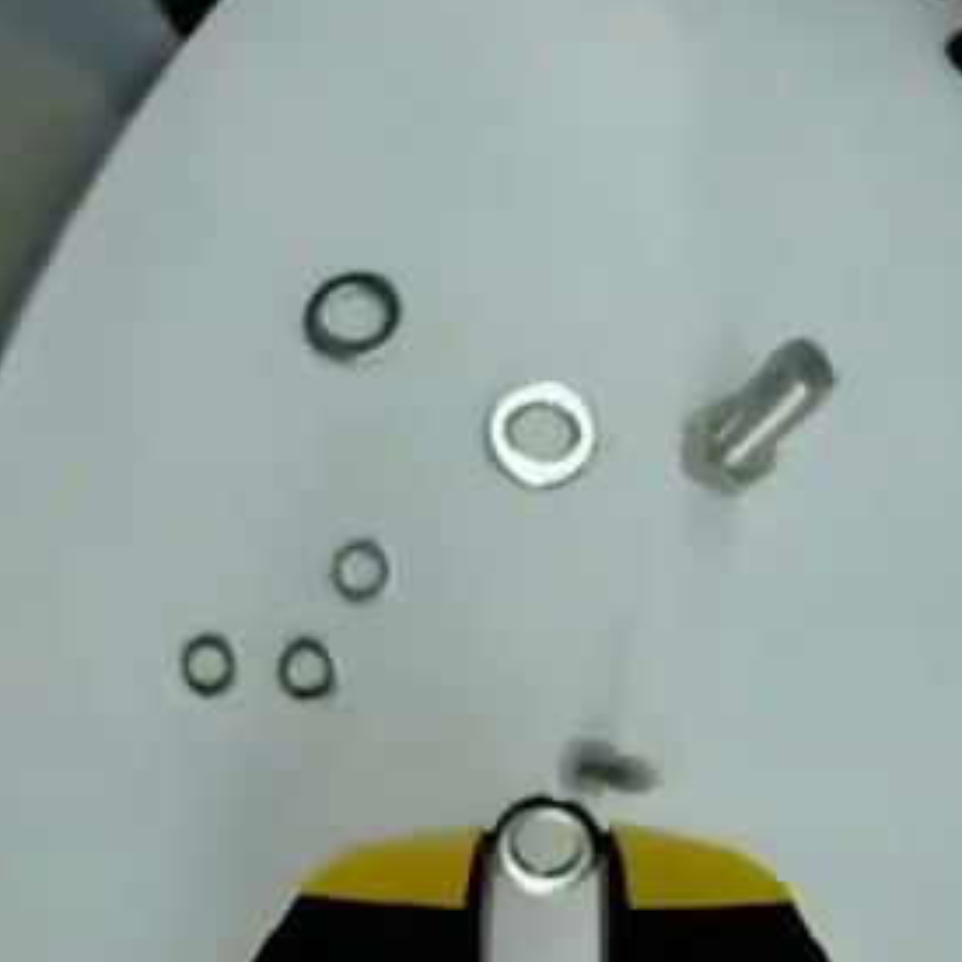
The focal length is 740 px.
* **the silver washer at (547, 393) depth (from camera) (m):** 0.241
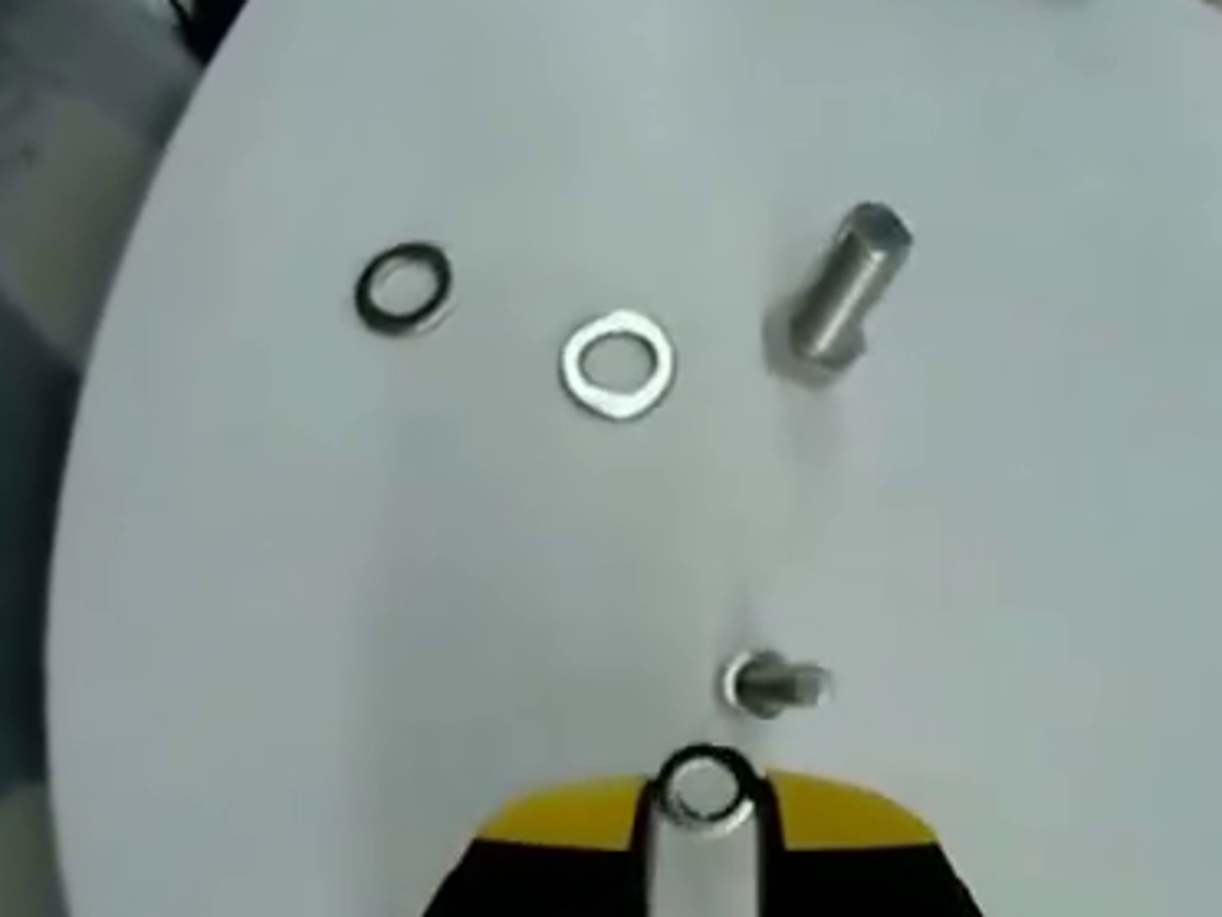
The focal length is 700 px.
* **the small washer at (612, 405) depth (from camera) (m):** 0.205
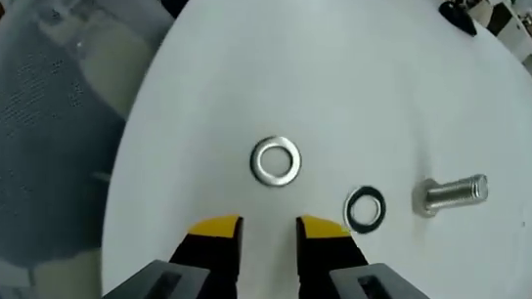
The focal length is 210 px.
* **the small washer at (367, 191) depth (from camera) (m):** 0.132
